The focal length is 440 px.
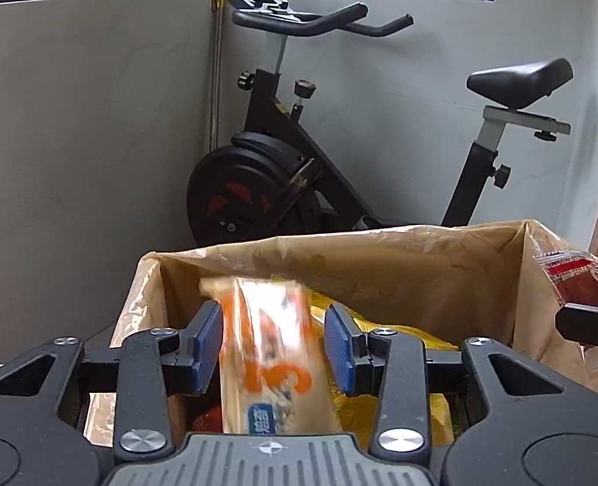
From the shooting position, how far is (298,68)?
1.315 meters

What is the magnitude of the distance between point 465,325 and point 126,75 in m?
1.118

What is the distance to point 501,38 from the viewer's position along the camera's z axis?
0.982 metres

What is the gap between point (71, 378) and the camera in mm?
76

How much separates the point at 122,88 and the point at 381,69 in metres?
0.746

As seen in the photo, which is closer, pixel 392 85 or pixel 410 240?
pixel 410 240

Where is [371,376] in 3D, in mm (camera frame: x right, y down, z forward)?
(17, 32, 101)

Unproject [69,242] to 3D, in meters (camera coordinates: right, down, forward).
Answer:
(-0.623, 0.009, 1.077)

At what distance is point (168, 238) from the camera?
1.424m

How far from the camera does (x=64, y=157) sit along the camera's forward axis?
99.2 cm

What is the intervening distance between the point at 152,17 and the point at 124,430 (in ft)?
4.309

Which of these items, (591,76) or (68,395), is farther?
(591,76)

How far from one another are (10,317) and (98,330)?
33.2 cm

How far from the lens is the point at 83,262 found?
113.3 centimetres

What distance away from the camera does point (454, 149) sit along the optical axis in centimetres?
116.5

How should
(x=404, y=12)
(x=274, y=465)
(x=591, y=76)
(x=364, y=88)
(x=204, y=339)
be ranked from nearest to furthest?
(x=274, y=465), (x=204, y=339), (x=591, y=76), (x=404, y=12), (x=364, y=88)

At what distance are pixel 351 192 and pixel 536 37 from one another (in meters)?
0.658

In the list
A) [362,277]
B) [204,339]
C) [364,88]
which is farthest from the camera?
[364,88]

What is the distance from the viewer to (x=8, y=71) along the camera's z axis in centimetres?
77.7

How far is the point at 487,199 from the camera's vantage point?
3.853 ft

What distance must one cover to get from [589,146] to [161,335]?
1.101 m

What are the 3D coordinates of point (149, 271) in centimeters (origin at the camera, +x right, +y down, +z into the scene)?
(-9.1, 1.8, 25.5)
